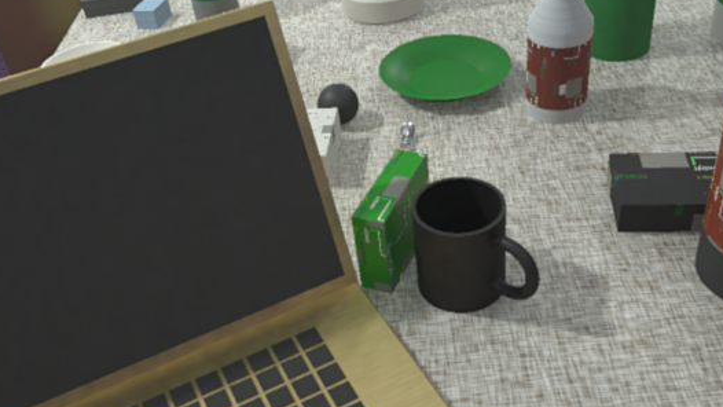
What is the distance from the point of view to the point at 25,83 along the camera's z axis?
0.495 metres

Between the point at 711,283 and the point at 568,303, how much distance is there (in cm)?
10.4

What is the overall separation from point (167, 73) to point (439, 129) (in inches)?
12.90

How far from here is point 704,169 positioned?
63.9 centimetres

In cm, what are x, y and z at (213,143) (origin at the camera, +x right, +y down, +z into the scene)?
(-10.3, -4.2, 54.5)

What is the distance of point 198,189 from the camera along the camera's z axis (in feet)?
1.793

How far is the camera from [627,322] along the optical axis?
561mm

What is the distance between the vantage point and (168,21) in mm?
1047

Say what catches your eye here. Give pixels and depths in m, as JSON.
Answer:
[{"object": "ball", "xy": [340, 101], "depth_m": 0.774}, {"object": "box", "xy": [660, 190], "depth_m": 0.625}]

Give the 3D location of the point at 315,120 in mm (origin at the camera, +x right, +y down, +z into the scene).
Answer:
(-44, -80, 747)

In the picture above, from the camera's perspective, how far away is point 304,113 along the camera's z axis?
1.855ft

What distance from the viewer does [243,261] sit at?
56.8 centimetres

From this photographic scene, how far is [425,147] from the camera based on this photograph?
756 mm

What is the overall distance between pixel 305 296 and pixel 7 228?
0.212 m
